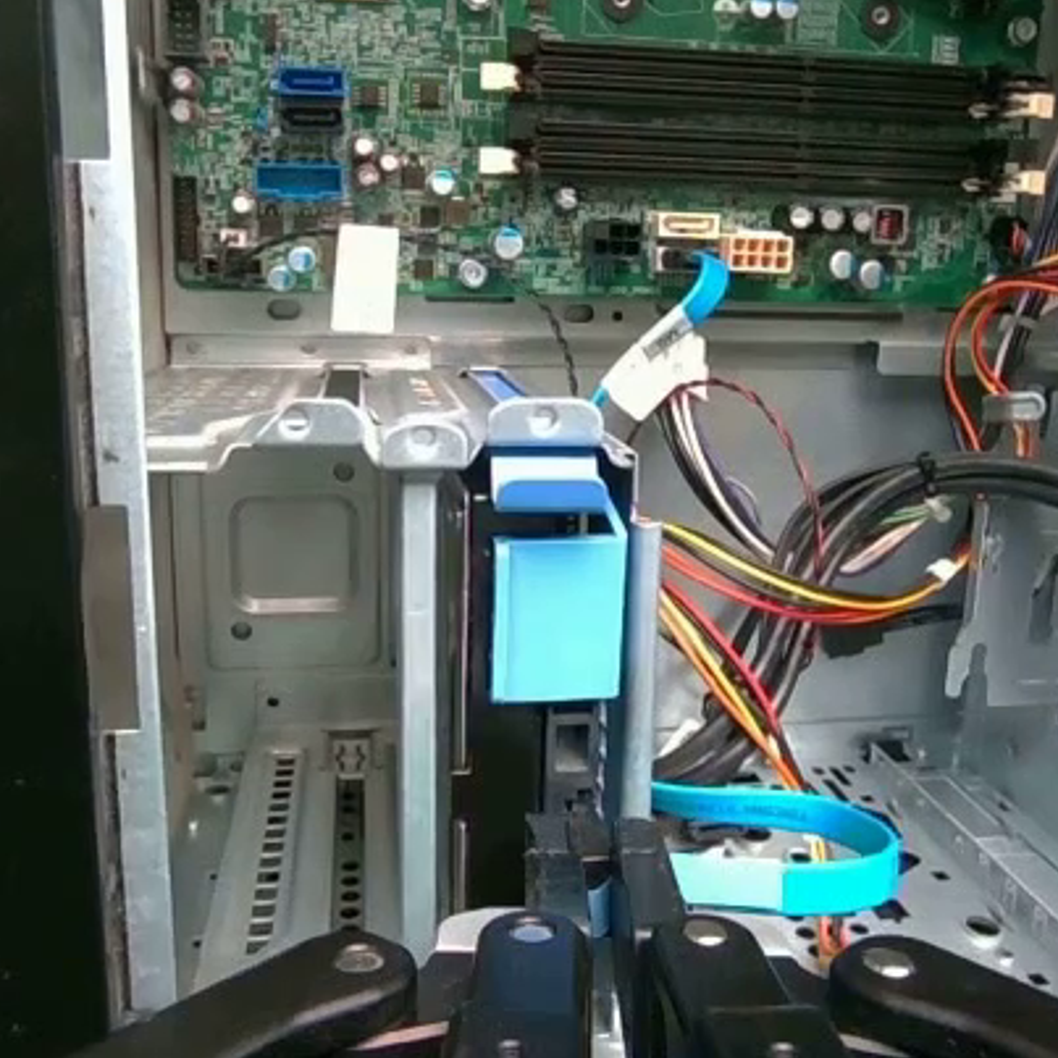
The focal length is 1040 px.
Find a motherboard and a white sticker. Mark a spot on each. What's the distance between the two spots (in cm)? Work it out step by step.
Motherboard: pixel (581, 59), depth ≈ 27.5 cm
White sticker: pixel (363, 269), depth ≈ 26.3 cm
Difference across the image ≈ 8.1 cm
Depth difference = 27.5 - 26.3 = 1.2 cm
Total distance = sqrt(difference across the image^2 + depth difference^2) = sqrt(8.1^2 + 1.2^2) = 8.2 cm
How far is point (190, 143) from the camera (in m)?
0.27
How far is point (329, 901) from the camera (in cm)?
23.2
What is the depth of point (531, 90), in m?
0.27
